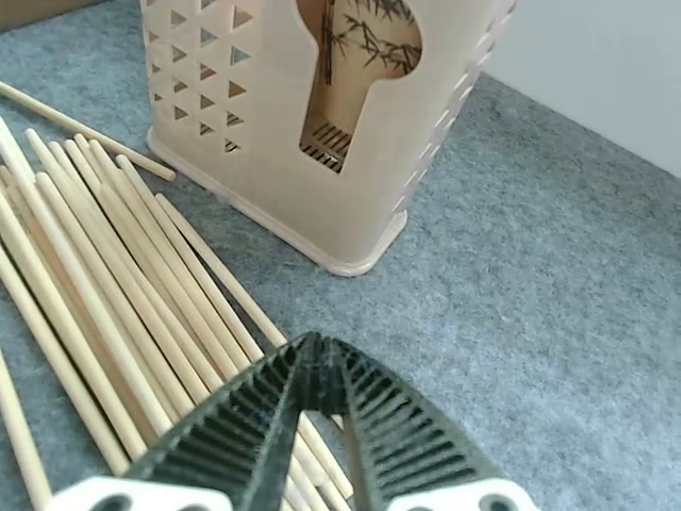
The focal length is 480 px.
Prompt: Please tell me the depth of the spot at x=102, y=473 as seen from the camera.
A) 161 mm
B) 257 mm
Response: A)

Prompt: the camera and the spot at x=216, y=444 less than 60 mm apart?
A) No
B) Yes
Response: A)

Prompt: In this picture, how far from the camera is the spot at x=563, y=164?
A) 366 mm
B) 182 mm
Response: A)

